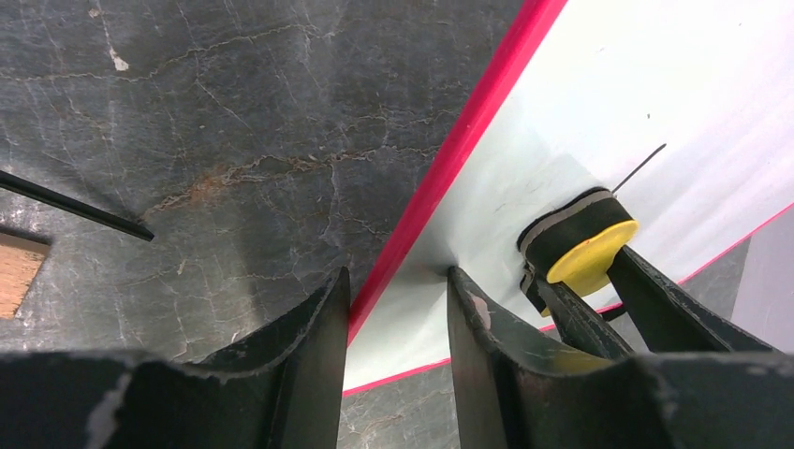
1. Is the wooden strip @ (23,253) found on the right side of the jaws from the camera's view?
no
